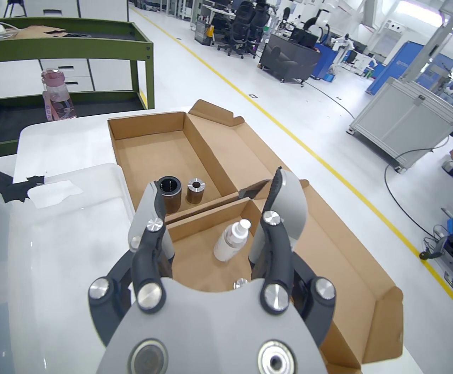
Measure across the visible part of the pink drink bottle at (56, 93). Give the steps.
Real size: about 9.3 cm
Opposite edges: (43, 96), (68, 92)
Size in the image = sqrt((68 - 43)^2 + (96 - 92)^2) = 25 px
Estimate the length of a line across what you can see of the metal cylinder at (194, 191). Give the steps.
Real size: about 6.2 cm
Opposite edges: (191, 203), (198, 178)
Size in the image = sqrt((198 - 191)^2 + (203 - 178)^2) = 26 px
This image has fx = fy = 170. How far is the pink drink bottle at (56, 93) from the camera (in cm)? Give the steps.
Depth = focal length * real size / size in the image = 170 * 9.3 / 25 = 63.2 cm
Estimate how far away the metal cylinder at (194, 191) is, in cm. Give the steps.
Depth = focal length * real size / size in the image = 170 * 6.2 / 26 = 40.5 cm
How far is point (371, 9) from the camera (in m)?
4.275
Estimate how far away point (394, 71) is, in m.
4.257
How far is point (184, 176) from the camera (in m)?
0.443
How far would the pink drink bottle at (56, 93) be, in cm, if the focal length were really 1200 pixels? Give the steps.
Depth = focal length * real size / size in the image = 1200 * 9.3 / 25 = 446.4 cm
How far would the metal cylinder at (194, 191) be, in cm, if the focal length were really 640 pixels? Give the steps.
Depth = focal length * real size / size in the image = 640 * 6.2 / 26 = 152.6 cm
